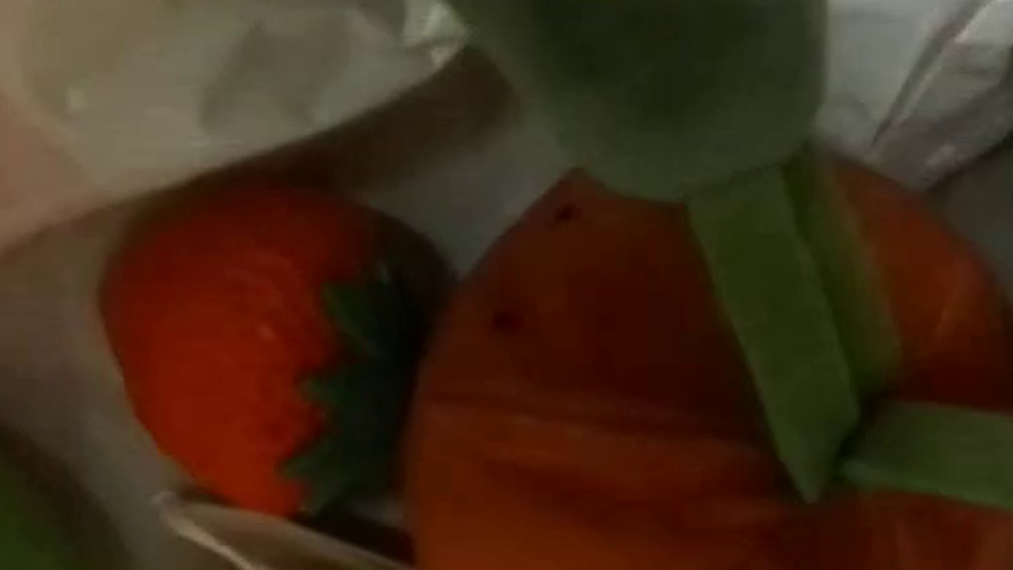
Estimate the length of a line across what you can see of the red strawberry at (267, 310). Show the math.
Actual span ≈ 4.5 cm
Edges: (216, 496), (302, 187)
Span in the image = √((302 - 216)² + (496 - 187)²) = 321 px
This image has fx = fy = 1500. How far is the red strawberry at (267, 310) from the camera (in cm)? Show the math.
Depth = focal length × actual span / span in the image = 1500 × 4.5 / 321 = 21.0 cm
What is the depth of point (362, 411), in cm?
20.6
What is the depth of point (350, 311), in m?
0.20
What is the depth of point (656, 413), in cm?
18.0
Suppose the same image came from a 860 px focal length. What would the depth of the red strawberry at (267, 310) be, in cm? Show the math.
Depth = focal length × actual span / span in the image = 860 × 4.5 / 321 = 12.1 cm
